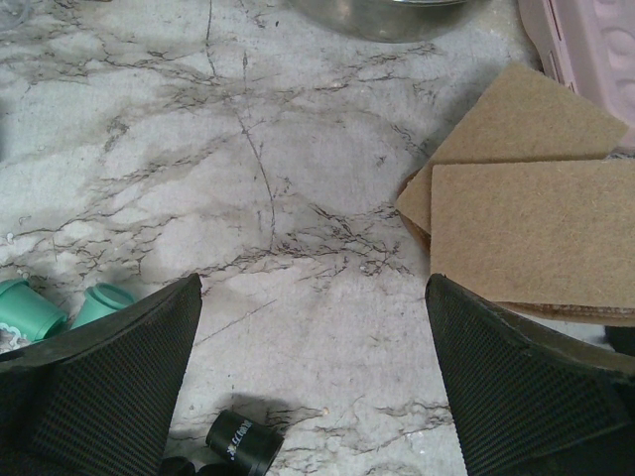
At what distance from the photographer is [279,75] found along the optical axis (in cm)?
34.5

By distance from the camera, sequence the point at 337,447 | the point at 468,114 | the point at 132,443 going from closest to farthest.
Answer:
the point at 132,443 < the point at 337,447 < the point at 468,114

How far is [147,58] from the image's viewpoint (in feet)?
1.114

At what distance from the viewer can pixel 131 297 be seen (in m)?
0.279

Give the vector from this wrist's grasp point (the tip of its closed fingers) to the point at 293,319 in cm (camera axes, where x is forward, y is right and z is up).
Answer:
(14.2, -1.4, -4.1)

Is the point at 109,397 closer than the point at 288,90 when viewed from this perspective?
Yes

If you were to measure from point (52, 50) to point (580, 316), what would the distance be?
47.4 centimetres

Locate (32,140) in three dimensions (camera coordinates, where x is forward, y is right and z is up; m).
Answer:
(0.312, -0.232, 0.081)

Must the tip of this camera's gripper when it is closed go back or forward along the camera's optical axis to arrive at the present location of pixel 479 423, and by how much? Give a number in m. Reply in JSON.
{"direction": "back", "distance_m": 0.049}

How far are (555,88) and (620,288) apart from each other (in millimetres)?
153

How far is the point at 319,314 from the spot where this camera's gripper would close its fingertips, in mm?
150

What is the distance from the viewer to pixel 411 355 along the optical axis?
0.291 metres

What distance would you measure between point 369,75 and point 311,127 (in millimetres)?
76

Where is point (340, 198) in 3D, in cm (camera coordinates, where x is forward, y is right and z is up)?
(31.9, 1.7, 3.4)

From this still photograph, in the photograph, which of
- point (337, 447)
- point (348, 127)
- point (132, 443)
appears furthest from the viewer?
point (348, 127)

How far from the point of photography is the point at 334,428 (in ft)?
0.899

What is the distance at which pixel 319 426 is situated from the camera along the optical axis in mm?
274

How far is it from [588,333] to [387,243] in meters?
0.175

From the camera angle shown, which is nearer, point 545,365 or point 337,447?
point 545,365

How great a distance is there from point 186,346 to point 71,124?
0.276 m

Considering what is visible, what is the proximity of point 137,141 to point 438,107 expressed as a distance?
0.854ft

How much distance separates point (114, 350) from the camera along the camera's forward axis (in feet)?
0.287

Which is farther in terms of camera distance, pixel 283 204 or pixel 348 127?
pixel 348 127

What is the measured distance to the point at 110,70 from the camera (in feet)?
1.095

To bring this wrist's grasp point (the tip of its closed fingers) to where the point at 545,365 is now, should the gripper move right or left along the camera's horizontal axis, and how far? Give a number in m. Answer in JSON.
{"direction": "right", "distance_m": 0.047}

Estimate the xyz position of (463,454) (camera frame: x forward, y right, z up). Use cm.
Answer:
(11.1, 4.2, -6.2)

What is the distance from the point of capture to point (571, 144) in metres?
0.284
